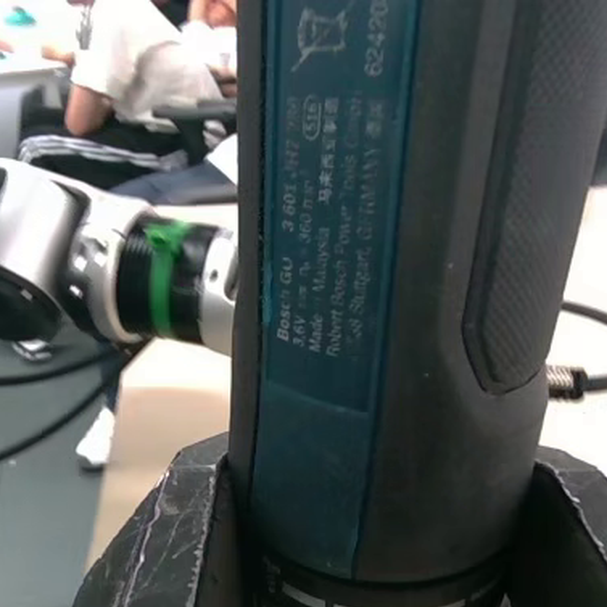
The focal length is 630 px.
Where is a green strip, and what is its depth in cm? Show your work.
Location: (166, 234)
Edges: (153, 326), (168, 220)
Apparent size = √((168 - 153)² + (326 - 220)²) = 107 px
Real size ≈ 4.6 cm
Depth = focal length · real size / apparent size = 630 · 4.6 / 107 = 27.1 cm
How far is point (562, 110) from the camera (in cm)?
5.6
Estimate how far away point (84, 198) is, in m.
0.28
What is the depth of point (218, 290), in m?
0.27
